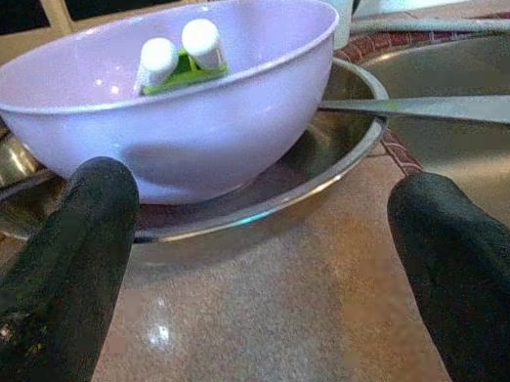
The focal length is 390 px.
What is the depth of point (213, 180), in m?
0.142
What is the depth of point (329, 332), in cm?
11.7
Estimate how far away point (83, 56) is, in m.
0.201
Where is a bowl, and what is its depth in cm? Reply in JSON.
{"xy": [193, 142], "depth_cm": 12.0}
